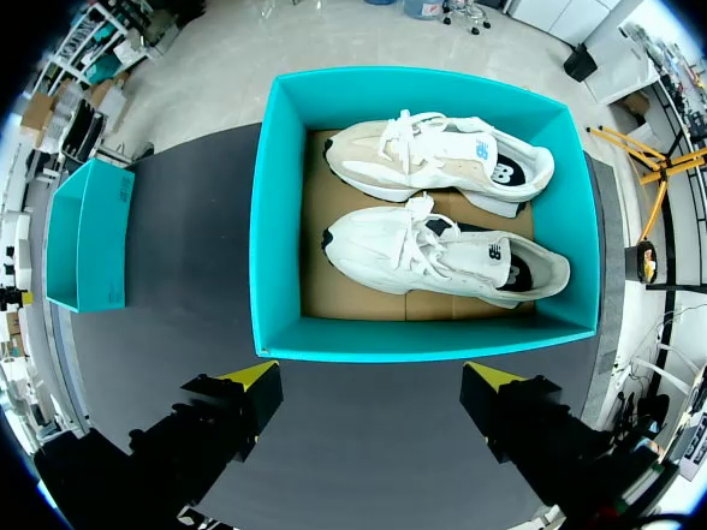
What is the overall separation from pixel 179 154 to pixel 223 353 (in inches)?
15.17

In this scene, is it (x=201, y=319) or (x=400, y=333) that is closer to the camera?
(x=400, y=333)

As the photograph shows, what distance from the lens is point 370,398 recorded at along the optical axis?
337mm

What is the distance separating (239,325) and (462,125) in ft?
1.34

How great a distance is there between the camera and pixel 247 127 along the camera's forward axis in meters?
0.36

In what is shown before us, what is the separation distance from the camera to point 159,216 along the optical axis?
1.235 ft

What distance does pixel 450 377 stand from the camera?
32.9 cm

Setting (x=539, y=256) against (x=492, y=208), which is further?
(x=492, y=208)

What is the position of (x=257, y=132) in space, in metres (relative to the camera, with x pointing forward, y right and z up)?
(0.363, -0.164, 0.223)

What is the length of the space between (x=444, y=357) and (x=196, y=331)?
0.39 metres

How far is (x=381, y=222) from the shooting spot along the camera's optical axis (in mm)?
271

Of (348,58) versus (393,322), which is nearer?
(393,322)

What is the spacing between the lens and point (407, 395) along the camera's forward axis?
1.093 feet

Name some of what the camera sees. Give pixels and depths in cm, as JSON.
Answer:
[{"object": "shoebox", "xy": [278, 255], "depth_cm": 26.1}]

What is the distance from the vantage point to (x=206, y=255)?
0.36 m

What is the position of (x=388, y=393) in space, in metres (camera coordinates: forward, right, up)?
(0.335, 0.050, -0.189)

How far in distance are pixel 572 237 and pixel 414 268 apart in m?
0.22

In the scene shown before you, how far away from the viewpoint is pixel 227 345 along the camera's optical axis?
356 mm
